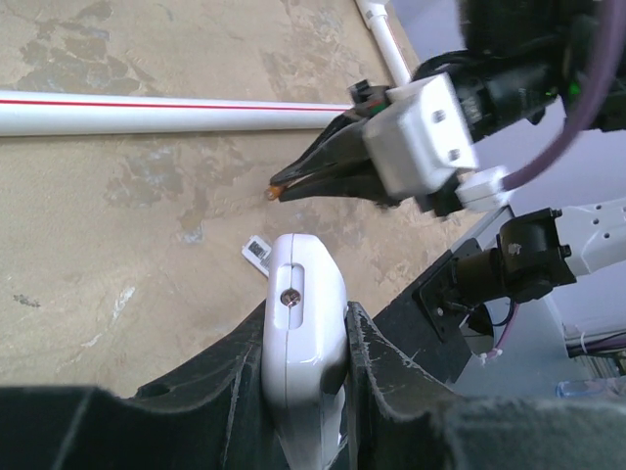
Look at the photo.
1. From the viewpoint of this shot, is the surface at <235, 291> under 60 cm away?
A: No
B: Yes
B: Yes
2. Next, the distance between the surface at <300, 32> and the white remote control located at <299, 284>.
A: 47 cm
B: 32 cm
A: 47 cm
3. What's the depth of the surface at <300, 32> in this frame?
A: 77 cm
B: 33 cm
C: 50 cm
C: 50 cm
4. What's the distance to the white remote control located at <299, 284> from the camera position?
A: 7 cm
B: 18 cm
C: 11 cm
D: 29 cm
C: 11 cm
5. Now find how far the surface at <581, 160> is from the surface at <130, 107>.
A: 199 cm
B: 115 cm
C: 67 cm
D: 342 cm
C: 67 cm
6. At what distance from the camera does the surface at <256, 288> appear?
A: 34 cm
B: 59 cm
A: 34 cm
7. How far away from the viewer does the surface at <130, 107> sit?
A: 29 cm
B: 14 cm
A: 29 cm
